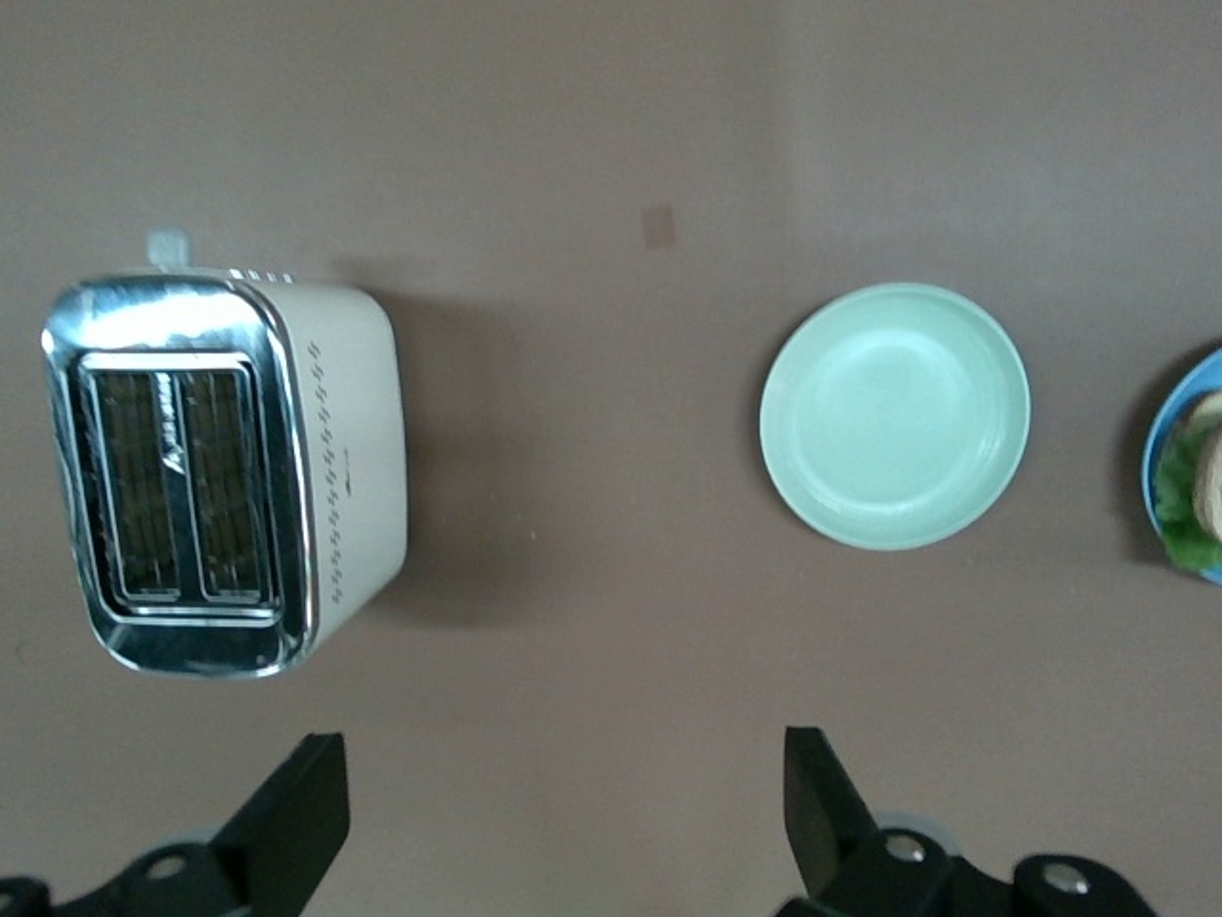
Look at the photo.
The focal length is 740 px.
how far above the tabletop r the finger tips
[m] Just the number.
0.438
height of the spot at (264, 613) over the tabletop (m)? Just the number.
0.182
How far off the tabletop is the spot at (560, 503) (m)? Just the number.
0.000
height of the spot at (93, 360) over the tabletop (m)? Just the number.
0.183
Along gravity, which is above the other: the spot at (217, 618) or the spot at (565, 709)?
spot at (217, 618)
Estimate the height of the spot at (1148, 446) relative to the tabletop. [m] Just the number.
0.022
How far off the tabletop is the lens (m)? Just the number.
0.585
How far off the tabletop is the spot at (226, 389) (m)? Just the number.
0.172
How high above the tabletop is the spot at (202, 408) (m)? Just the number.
0.176
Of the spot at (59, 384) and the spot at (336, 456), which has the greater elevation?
spot at (59, 384)
